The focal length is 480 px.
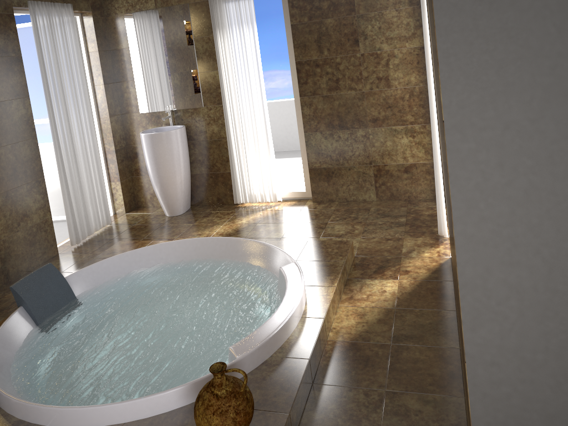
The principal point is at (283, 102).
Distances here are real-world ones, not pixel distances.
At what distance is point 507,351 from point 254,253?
2.90 metres

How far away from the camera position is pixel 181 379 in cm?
226

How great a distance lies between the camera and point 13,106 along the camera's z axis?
398cm

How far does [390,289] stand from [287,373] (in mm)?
1056

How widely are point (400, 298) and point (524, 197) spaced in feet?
8.14

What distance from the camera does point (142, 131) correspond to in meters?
5.27

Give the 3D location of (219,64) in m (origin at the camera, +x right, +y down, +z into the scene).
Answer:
(-0.66, -0.39, 4.86)

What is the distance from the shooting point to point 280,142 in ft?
24.9

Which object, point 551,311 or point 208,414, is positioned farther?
point 208,414

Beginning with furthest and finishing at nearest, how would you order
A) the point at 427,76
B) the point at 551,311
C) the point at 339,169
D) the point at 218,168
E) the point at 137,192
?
the point at 137,192 → the point at 218,168 → the point at 339,169 → the point at 427,76 → the point at 551,311

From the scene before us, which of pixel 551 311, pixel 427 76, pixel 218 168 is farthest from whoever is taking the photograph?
pixel 218 168

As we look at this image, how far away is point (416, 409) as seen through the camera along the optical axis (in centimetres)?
200

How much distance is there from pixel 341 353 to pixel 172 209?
2868 mm

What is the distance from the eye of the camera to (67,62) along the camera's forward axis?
14.9 ft

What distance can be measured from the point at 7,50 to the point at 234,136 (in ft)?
7.12

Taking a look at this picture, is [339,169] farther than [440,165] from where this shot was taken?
Yes

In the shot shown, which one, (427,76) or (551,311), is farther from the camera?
(427,76)

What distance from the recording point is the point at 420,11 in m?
4.27

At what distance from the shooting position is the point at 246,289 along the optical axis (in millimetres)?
3044

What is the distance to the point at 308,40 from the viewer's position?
15.1 ft

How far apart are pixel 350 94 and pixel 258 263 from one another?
188 centimetres

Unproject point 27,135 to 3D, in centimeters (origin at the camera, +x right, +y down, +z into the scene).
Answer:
(-219, 28, 409)

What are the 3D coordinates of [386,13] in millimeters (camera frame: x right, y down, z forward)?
(929, -809, 4352)
